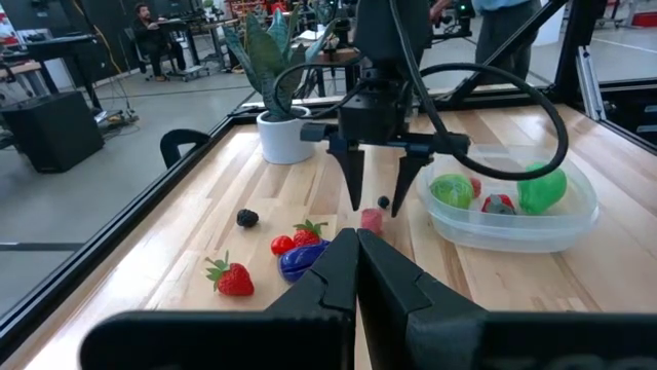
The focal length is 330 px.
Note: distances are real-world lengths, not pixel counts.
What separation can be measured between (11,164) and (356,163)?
4.210 metres

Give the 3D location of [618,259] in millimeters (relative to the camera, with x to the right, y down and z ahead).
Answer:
(271, 67, 309)

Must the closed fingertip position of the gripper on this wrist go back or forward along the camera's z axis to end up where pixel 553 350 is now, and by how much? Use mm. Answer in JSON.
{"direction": "back", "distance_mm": 74}

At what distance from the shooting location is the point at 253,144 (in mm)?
636

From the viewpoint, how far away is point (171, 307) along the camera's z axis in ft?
1.021

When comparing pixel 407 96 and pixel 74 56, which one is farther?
pixel 74 56

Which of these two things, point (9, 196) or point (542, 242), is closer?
point (542, 242)

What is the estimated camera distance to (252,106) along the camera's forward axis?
0.824 m

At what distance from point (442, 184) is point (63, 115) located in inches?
146.19

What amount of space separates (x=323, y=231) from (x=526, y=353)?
351 mm

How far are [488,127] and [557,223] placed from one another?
0.344m

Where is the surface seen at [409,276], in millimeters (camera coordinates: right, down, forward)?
(17, 19, 71)

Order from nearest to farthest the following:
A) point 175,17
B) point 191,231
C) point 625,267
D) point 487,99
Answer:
point 625,267 → point 191,231 → point 487,99 → point 175,17

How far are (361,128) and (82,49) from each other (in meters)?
4.431

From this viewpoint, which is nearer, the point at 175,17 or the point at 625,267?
the point at 625,267

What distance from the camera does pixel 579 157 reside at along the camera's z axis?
47.9 cm

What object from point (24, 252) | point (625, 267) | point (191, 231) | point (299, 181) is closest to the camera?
point (625, 267)

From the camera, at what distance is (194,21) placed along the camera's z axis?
438.5cm

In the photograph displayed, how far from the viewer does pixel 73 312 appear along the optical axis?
0.317 m

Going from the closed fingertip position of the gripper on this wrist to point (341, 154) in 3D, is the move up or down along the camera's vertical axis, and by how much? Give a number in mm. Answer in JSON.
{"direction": "up", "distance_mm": 54}

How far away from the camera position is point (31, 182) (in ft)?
9.273

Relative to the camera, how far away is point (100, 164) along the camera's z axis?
298.6cm

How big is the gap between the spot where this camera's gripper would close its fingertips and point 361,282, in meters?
0.023

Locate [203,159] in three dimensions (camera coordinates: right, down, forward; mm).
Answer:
(-233, -52, 607)

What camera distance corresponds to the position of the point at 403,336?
0.200ft

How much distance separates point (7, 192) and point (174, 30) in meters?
2.790

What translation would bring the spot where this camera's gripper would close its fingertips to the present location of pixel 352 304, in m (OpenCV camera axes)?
(-0.006, 0.002, -0.050)
